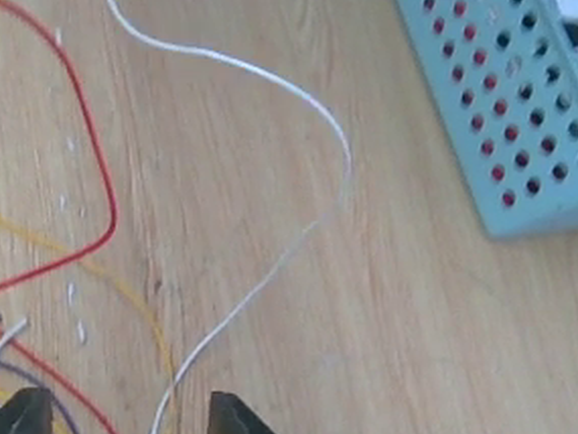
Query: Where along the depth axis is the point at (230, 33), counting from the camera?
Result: about 40.5 centimeters
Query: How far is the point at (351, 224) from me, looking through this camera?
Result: about 40.1 centimeters
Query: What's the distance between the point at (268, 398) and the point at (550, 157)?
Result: about 19.3 centimeters
